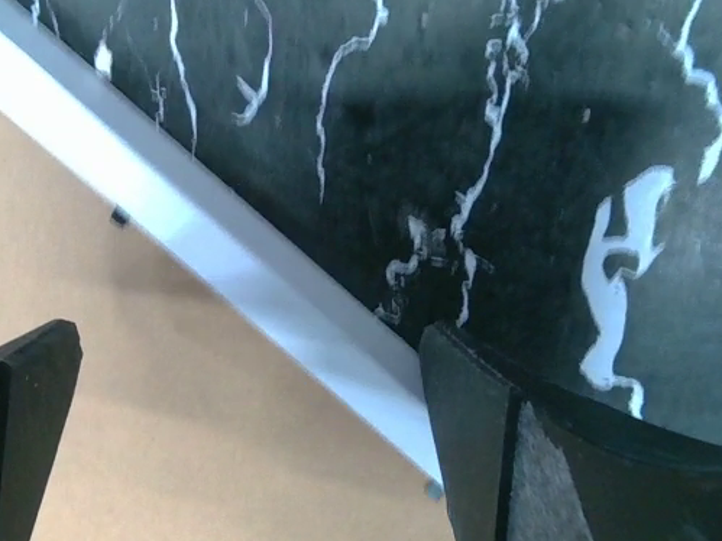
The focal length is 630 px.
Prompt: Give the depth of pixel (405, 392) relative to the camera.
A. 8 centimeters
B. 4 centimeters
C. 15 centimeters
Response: C

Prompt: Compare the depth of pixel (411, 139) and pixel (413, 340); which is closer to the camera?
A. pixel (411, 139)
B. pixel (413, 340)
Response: A

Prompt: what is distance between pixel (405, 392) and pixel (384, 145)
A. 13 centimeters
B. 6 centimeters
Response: B

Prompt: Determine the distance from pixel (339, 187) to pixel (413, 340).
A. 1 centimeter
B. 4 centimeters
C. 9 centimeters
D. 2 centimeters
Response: B

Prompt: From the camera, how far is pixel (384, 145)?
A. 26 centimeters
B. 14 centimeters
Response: B

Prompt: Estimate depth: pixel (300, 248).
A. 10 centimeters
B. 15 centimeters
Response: B

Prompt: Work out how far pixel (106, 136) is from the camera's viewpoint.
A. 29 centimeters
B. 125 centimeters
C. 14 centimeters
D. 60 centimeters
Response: C

